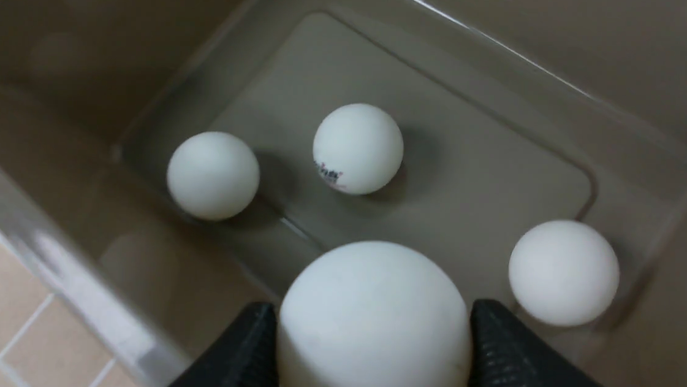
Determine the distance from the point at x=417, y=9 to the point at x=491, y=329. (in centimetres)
23
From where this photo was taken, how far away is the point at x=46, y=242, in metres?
0.18
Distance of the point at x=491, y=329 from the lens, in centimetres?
10
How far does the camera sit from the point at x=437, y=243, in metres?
0.25
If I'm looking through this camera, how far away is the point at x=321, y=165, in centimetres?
24
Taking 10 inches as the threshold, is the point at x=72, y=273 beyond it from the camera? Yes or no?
No.
